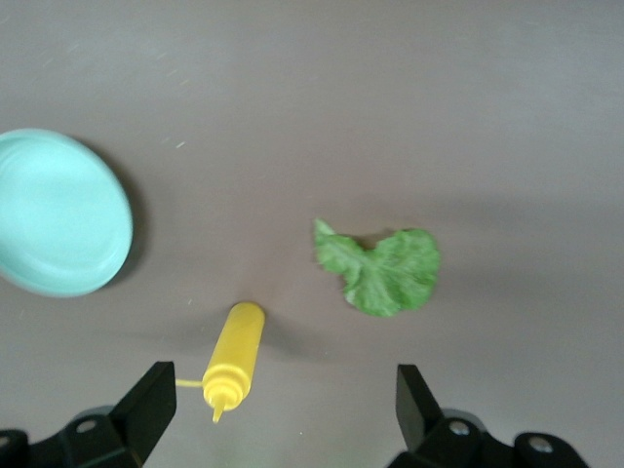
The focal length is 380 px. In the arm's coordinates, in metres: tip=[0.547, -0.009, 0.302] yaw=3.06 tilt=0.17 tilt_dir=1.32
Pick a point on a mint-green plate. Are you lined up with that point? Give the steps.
Mint-green plate: pixel (58, 213)
Spot straight below the gripper: (310, 215)
Offset right in the image ≈ -0.310 m
Offset up in the image ≈ 0.005 m
Image right, in the arm's axes = (cos(yaw), sin(yaw)) = (cos(3.06), sin(3.06)) = (-0.997, 0.082)
Image up, in the arm's axes = (-sin(yaw), cos(yaw)) = (-0.082, -0.997)
Move = offset right × image right + offset up × image up = -0.310 × (-0.997, 0.082) + 0.005 × (-0.082, -0.997) = (0.309, -0.030) m
Goal = tip + move = (0.547, -0.009) + (0.309, -0.030) = (0.856, -0.039) m
Distance to move = √(0.309² + (-0.030)²) = 0.310 m
Lined up (within 0.02 m)? 0.310 ≥ 0.02, so no
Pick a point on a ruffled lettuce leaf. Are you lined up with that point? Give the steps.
Ruffled lettuce leaf: pixel (387, 271)
Spot straight below the gripper: (310, 215)
Offset right in the image ≈ 0.095 m
Offset up in the image ≈ -0.067 m
Image right, in the arm's axes = (cos(yaw), sin(yaw)) = (cos(3.06), sin(3.06)) = (-0.997, 0.082)
Image up, in the arm's axes = (-sin(yaw), cos(yaw)) = (-0.082, -0.997)
Move = offset right × image right + offset up × image up = 0.095 × (-0.997, 0.082) + (-0.067) × (-0.082, -0.997) = (-0.089, 0.075) m
Goal = tip + move = (0.547, -0.009) + (-0.089, 0.075) = (0.458, 0.066) m
Distance to move = √((-0.089)² + 0.075²) = 0.116 m
Lined up (within 0.02 m)? 0.116 ≥ 0.02, so no
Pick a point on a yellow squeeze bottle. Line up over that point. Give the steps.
Yellow squeeze bottle: pixel (237, 356)
Spot straight below the gripper: (310, 215)
Offset right in the image ≈ -0.073 m
Offset up in the image ≈ -0.124 m
Image right, in the arm's axes = (cos(yaw), sin(yaw)) = (cos(3.06), sin(3.06)) = (-0.997, 0.082)
Image up, in the arm's axes = (-sin(yaw), cos(yaw)) = (-0.082, -0.997)
Move = offset right × image right + offset up × image up = -0.073 × (-0.997, 0.082) + (-0.124) × (-0.082, -0.997) = (0.083, 0.118) m
Goal = tip + move = (0.547, -0.009) + (0.083, 0.118) = (0.630, 0.109) m
Distance to move = √(0.083² + 0.118²) = 0.144 m
Lined up to begin with (within 0.02 m)? 0.144 ≥ 0.02, so no
